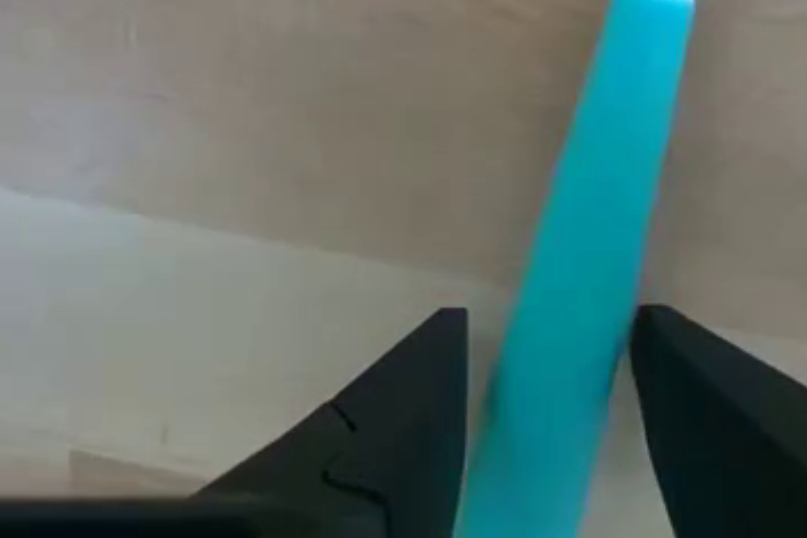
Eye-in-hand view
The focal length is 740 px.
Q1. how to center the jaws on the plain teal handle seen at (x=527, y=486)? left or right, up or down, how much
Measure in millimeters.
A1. 7 mm left, 9 mm down

